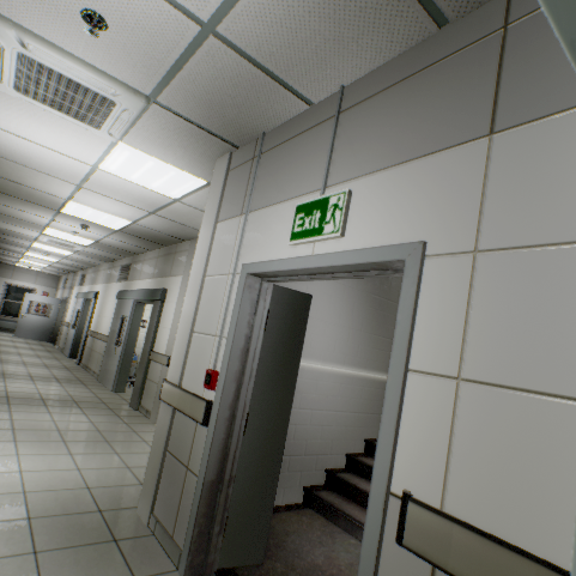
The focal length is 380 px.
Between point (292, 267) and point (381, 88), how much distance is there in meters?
1.13

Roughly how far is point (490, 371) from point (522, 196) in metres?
0.65

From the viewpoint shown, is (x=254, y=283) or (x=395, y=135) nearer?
(x=395, y=135)

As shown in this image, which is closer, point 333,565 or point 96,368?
point 333,565

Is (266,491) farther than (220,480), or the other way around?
(266,491)

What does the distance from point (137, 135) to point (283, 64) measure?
1876 mm

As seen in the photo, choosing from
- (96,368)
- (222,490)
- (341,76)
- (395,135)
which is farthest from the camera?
(96,368)

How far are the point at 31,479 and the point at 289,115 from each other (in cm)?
394

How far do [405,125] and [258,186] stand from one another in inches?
54.2

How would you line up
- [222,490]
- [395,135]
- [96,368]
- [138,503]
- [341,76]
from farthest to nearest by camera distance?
1. [96,368]
2. [138,503]
3. [222,490]
4. [341,76]
5. [395,135]

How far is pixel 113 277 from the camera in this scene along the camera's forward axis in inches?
451

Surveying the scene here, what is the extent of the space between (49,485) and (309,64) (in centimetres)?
408

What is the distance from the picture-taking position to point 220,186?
3579 millimetres

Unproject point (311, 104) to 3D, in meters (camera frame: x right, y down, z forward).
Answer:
(0.17, -1.27, 2.73)

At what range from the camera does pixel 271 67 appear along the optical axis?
245 cm

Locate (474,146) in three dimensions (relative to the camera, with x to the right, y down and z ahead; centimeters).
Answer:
(79, -59, 161)

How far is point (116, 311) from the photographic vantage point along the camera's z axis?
990 centimetres

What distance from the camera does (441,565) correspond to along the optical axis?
1.23m

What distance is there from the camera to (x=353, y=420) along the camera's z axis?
463 centimetres

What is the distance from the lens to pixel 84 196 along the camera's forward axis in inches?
232

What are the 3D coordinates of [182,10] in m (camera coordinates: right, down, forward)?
(-0.57, -1.51, 2.19)

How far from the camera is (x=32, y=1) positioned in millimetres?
2343

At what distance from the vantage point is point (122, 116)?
3.28 metres
